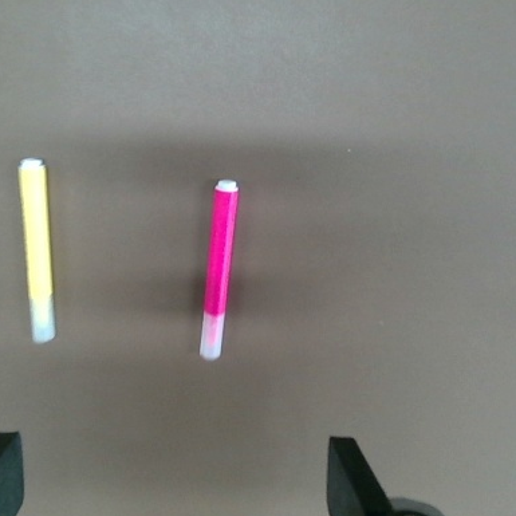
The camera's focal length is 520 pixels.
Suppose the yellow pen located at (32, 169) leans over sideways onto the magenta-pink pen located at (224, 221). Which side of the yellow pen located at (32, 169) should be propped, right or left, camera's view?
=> right
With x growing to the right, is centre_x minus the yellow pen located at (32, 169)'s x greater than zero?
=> yes
